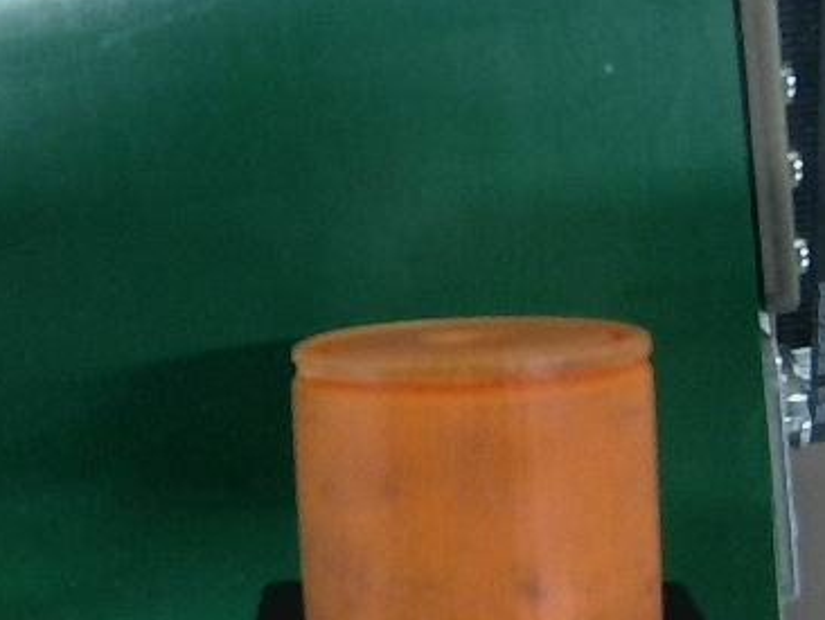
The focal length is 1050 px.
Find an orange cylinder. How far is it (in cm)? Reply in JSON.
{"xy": [478, 452], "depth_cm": 11.9}
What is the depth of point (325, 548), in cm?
13.0
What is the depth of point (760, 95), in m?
0.161
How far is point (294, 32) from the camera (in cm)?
16.4
